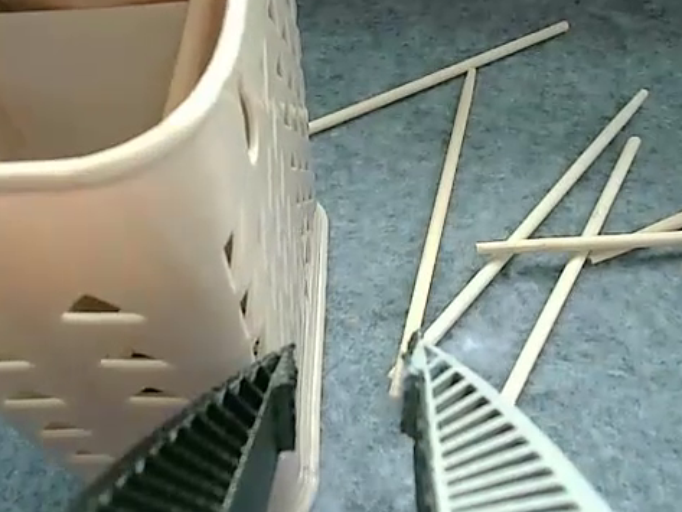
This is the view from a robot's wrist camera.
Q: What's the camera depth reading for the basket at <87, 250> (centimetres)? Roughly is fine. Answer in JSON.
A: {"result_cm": 10}
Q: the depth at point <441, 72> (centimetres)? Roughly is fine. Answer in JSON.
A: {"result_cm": 34}
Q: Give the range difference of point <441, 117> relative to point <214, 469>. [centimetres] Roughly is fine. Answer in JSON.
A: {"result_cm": 22}
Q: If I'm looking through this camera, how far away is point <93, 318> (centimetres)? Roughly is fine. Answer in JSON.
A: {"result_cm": 11}
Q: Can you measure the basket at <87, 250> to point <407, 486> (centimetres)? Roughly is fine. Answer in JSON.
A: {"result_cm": 15}
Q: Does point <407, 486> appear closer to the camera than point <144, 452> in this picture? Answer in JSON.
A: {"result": false}
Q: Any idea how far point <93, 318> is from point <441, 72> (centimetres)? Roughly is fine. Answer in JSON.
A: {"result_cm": 26}
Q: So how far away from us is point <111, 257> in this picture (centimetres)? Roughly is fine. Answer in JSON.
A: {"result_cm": 10}
